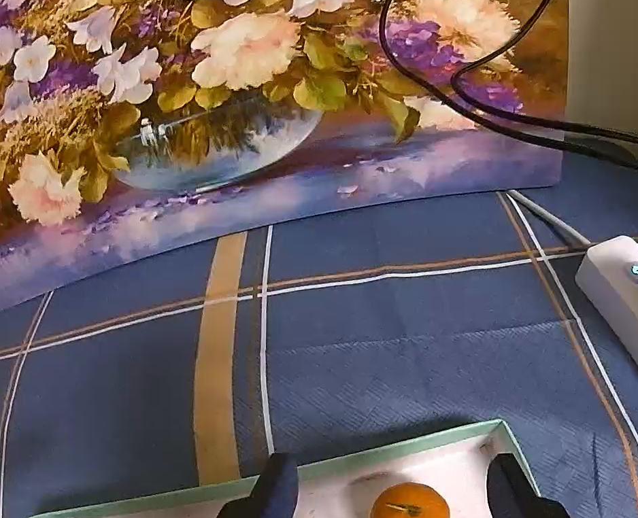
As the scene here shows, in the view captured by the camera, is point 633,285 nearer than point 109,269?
Yes

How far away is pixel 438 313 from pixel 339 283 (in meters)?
0.07

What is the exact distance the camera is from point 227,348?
0.26m

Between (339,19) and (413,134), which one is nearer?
(339,19)

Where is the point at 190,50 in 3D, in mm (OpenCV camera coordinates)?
(-95, -152, 263)

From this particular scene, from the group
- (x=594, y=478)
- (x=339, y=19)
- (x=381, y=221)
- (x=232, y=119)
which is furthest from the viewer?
(x=381, y=221)

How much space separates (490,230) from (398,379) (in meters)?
0.14

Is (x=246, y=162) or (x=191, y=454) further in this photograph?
(x=246, y=162)

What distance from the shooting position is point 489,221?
0.995ft

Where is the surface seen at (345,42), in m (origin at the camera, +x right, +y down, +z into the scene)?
(0.012, -0.154, 0.266)

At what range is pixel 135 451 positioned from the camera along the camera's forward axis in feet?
0.72

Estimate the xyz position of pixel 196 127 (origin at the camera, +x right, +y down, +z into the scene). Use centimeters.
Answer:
(-9.3, -10.1, 29.5)

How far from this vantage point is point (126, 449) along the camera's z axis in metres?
0.22

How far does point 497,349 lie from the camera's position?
0.736 ft

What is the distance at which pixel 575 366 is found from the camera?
0.21 meters

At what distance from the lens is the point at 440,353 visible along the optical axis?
0.23 meters

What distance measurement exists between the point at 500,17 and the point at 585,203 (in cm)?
17.3

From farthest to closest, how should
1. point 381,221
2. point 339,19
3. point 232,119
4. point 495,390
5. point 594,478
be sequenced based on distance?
point 381,221
point 232,119
point 339,19
point 495,390
point 594,478

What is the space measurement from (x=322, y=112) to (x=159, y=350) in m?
0.20

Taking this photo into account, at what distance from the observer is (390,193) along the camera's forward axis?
0.33 m

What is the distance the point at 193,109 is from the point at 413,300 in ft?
0.69

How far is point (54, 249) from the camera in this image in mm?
337

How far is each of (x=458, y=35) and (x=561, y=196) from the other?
6.41 inches
